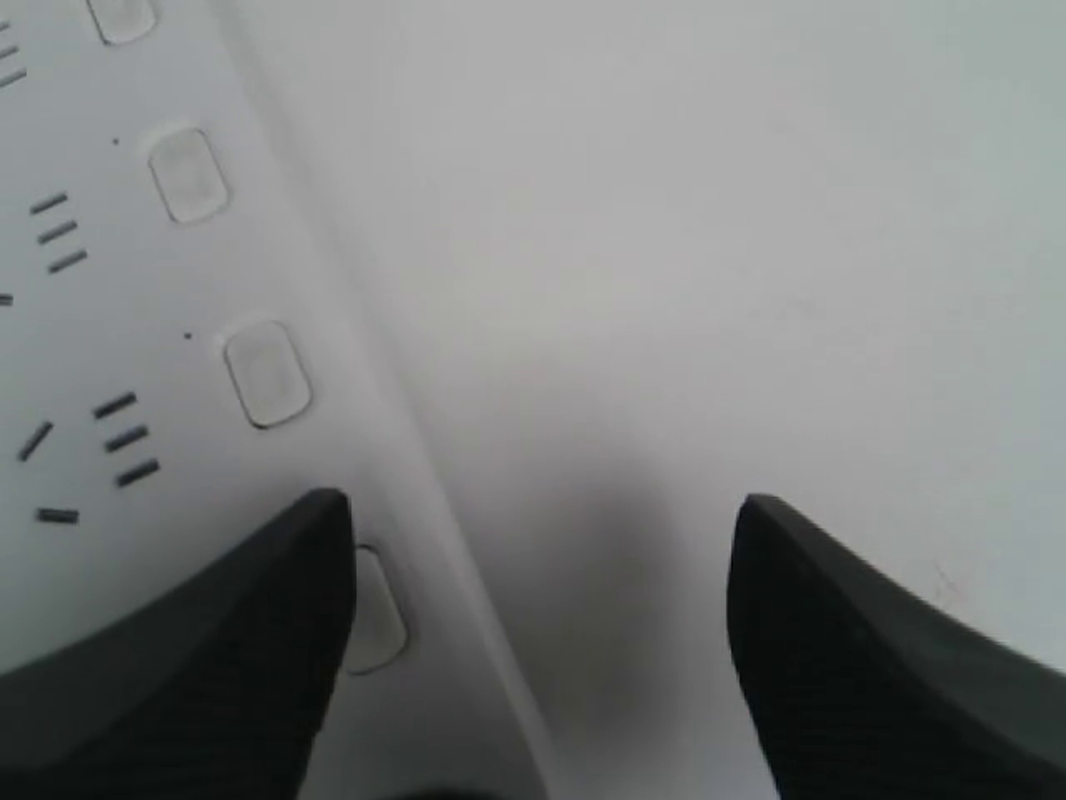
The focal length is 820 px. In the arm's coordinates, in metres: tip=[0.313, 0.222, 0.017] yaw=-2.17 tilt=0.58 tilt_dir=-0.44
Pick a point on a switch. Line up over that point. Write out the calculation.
Switch: pixel (375, 610)
Spot straight below the gripper: (552, 586)
Gap right in the picture ≈ -0.027 m
Gap up in the picture ≈ -0.004 m
Picture right, in the arm's axes = (cos(yaw), sin(yaw)) = (cos(-2.17), sin(-2.17)) = (-0.564, -0.826)
Picture up, in the arm's axes = (-sin(yaw), cos(yaw)) = (0.826, -0.564)
Move = gap right × picture right + gap up × picture up = -0.027 × (-0.564, -0.826) + (-0.004) × (0.826, -0.564) = (0.012, 0.025) m
New position = tip + move = (0.313, 0.222) + (0.012, 0.025) = (0.325, 0.247) m
Distance to move = √(0.012² + 0.025²) = 0.028 m
Lined up already (within 0.02 m)? 0.028 ≥ 0.02, so no
